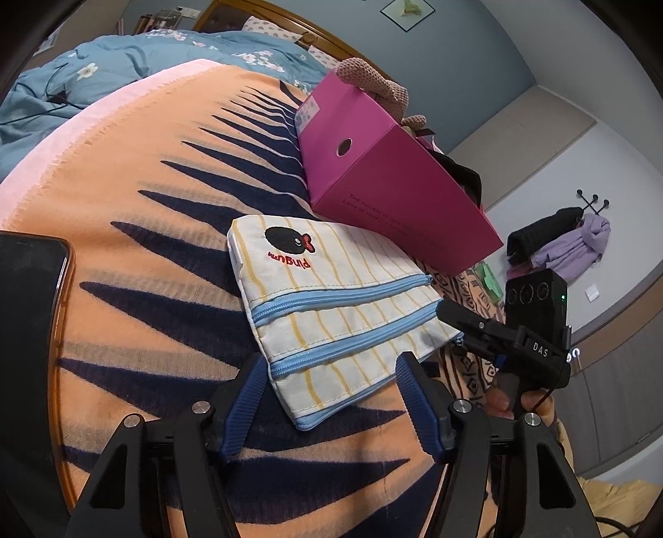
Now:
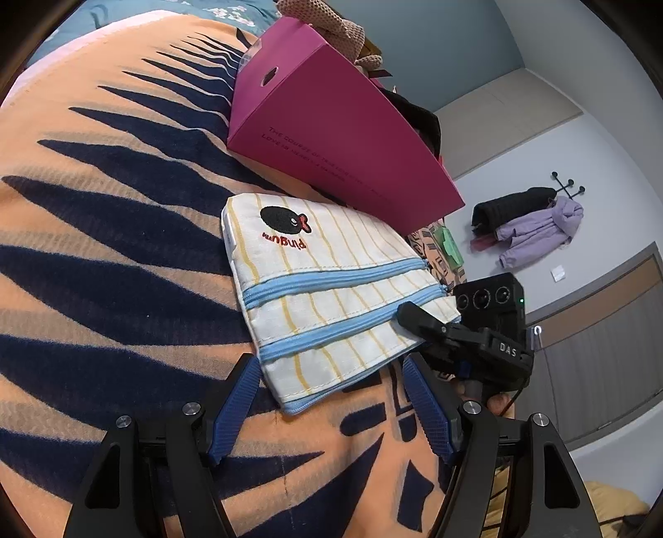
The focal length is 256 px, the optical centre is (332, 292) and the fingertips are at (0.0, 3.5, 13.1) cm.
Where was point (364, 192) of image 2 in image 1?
[422, 242]
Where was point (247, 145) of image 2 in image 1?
[330, 208]
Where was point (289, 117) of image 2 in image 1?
[366, 186]
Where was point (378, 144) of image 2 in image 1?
[434, 203]
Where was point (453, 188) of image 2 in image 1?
[493, 230]
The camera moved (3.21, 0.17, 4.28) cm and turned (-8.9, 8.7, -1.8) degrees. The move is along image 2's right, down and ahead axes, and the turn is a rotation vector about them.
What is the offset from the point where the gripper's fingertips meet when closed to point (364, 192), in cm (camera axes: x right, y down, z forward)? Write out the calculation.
Match in image 1: (422, 242)
Lens distortion: too large to triangulate
Estimated depth ≈ 24.7 cm
Right of the camera ≈ 3.2 cm
Down from the camera ≈ -10.2 cm
Offset = (right, down, depth) - fingertips = (3.2, -10.2, 24.7) - (0.0, 3.5, 13.1) = (3.2, -13.7, 11.6) cm
Would the fingertips close on that exact spot? no
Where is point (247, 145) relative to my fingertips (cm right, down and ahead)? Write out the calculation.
Match in image 1: (330, 208)
Lens distortion: too large to triangulate
Estimated depth ≈ 16.0 cm
Right of the camera ≈ -6.3 cm
Down from the camera ≈ -10.9 cm
Offset = (right, down, depth) - fingertips = (-6.3, -10.9, 16.0) - (0.0, 3.5, 13.1) = (-6.3, -14.4, 2.9) cm
Would the fingertips close on that exact spot? no
